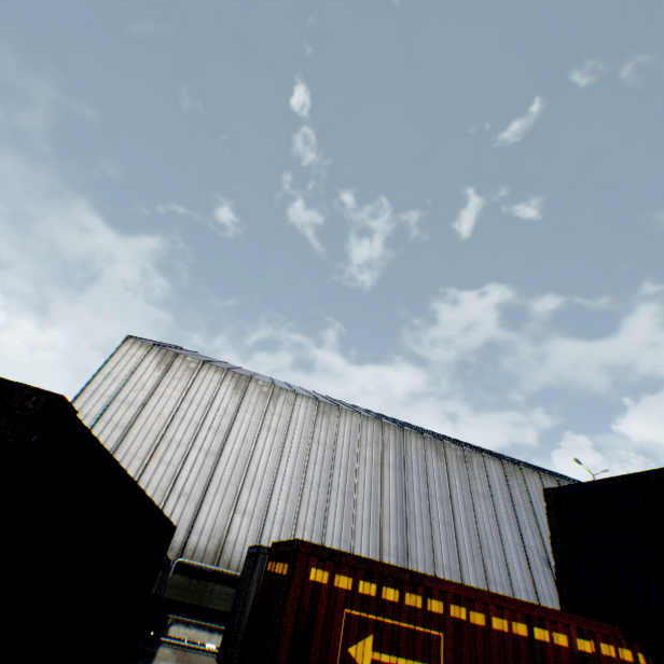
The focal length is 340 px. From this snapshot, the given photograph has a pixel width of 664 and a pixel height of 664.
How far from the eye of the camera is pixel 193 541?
13.8 m

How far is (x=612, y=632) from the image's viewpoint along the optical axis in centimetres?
684

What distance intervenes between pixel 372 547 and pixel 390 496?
2834 mm

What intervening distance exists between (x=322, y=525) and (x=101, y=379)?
13080mm

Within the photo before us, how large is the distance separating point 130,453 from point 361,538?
11.4 m

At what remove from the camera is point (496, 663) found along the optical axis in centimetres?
594

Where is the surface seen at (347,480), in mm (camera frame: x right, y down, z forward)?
(809, 7974, 18088)

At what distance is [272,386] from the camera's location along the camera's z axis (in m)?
20.4

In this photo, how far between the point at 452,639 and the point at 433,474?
15.2m

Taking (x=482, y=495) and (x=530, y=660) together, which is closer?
(x=530, y=660)

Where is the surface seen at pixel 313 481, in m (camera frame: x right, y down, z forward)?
(-0.98, 7.73, 17.38)

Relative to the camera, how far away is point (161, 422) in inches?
659

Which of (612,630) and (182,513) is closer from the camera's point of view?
(612,630)

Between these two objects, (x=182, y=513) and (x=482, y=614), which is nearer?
(x=482, y=614)

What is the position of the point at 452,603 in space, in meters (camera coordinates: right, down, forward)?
(2.19, 4.99, 6.22)

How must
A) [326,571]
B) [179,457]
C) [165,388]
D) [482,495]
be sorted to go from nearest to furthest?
[326,571]
[179,457]
[165,388]
[482,495]

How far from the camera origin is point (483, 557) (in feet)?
57.8

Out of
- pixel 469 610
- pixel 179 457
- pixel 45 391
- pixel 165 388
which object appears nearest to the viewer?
pixel 45 391

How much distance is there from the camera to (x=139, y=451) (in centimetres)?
1548

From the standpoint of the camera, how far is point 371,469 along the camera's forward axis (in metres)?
19.0

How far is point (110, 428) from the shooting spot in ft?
51.6

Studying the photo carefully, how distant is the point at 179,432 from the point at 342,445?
8.65 meters

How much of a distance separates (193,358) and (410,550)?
15.4m
